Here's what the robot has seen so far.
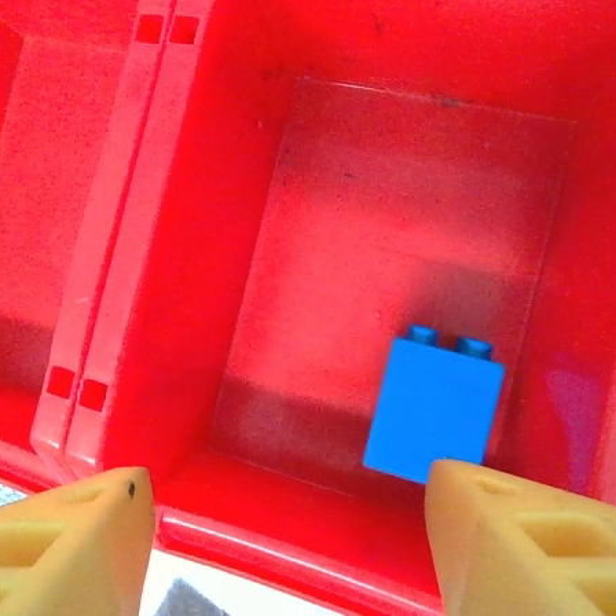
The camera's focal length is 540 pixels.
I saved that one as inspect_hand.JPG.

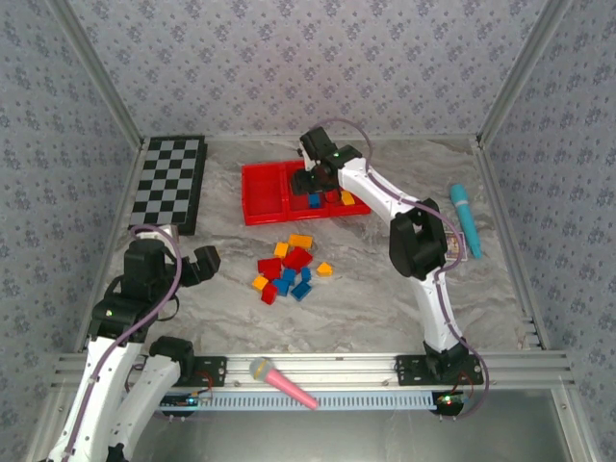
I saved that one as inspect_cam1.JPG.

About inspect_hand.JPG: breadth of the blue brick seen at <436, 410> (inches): 1.3
